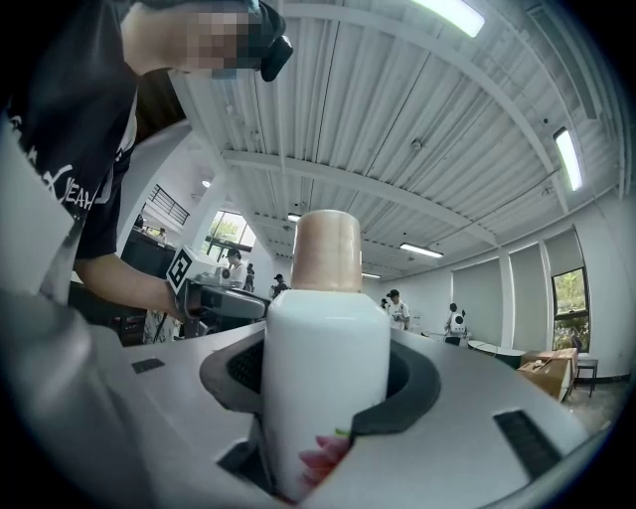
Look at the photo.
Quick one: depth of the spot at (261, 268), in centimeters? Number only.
638.9
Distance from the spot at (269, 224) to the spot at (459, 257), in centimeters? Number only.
539.2
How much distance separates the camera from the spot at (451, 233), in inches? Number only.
100.6
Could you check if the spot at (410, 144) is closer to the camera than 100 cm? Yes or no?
no
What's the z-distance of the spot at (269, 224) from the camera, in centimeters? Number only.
390.0
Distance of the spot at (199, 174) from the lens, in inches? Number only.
220.2
